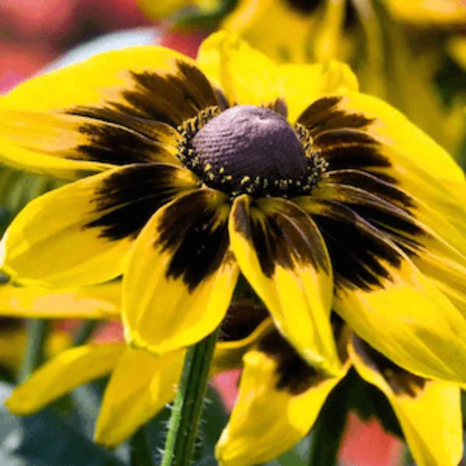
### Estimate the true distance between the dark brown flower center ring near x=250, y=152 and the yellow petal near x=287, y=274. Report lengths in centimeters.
They're about 2.4cm apart.

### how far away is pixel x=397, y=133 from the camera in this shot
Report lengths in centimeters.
It's roughly 30.1cm from the lens.

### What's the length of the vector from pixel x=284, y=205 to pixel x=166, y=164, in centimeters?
Straight line: 1.9cm.

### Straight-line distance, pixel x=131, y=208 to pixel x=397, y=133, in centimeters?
5.6cm

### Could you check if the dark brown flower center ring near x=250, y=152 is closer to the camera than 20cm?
No.

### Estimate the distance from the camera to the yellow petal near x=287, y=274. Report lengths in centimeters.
It's 25.9cm away.

